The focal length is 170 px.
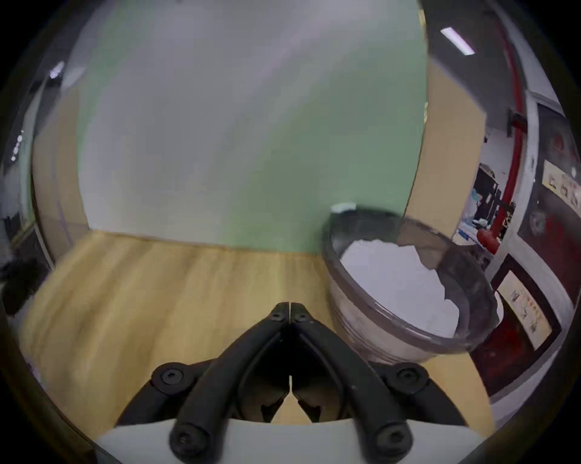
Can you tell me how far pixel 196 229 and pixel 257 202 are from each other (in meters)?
0.185

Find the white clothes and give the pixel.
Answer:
(395, 283)

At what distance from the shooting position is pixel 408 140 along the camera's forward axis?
339 mm

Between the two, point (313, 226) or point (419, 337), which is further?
point (313, 226)

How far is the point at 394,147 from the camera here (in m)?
0.349

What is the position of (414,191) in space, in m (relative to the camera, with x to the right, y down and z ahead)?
(0.390, -0.126, 0.440)

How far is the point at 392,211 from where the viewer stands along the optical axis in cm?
42.9

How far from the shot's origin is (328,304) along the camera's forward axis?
1.118ft

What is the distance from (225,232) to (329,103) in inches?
15.79

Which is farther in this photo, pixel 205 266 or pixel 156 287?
pixel 205 266

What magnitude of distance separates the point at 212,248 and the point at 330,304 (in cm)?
33.8

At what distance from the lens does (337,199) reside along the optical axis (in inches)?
15.97

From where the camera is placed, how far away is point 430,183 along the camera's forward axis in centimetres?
43.6

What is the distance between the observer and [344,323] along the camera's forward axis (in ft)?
0.837

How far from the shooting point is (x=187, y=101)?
0.269 m

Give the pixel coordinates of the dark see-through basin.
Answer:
[345,292]

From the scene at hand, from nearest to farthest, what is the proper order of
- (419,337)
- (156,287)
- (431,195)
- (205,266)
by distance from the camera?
(419,337) < (156,287) < (205,266) < (431,195)

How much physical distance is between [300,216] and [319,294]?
19.1 centimetres

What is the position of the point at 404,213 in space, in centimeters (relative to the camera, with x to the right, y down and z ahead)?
(33.9, -5.6, 44.0)
